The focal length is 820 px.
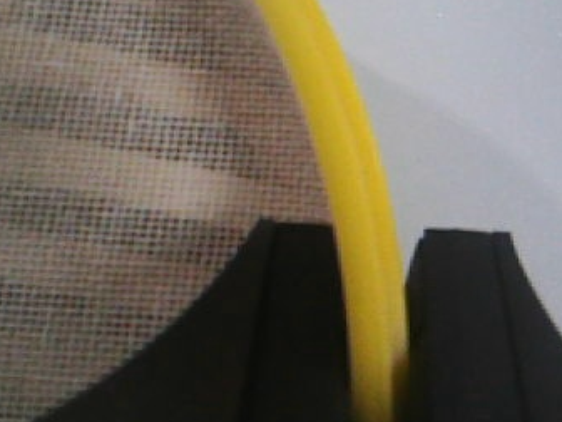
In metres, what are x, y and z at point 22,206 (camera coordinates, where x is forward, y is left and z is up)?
(0.164, 0.048, 0.001)

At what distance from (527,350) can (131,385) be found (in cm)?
4.1

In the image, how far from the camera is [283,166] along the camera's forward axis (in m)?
0.159

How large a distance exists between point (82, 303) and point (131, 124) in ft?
0.112

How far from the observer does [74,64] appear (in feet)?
0.546

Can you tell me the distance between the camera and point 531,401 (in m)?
0.081

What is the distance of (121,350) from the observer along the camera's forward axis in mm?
158

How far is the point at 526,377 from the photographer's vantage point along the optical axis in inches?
3.33

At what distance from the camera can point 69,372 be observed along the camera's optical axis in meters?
0.158

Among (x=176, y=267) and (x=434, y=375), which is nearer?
(x=434, y=375)

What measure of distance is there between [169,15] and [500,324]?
0.100 meters

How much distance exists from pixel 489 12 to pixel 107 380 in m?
0.176

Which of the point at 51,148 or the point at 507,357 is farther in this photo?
the point at 51,148

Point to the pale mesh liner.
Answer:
(47,74)

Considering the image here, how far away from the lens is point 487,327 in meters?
0.092

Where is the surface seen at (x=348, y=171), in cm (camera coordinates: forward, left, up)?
(9.7, -0.8, 0.5)

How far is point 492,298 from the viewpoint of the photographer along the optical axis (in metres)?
0.098
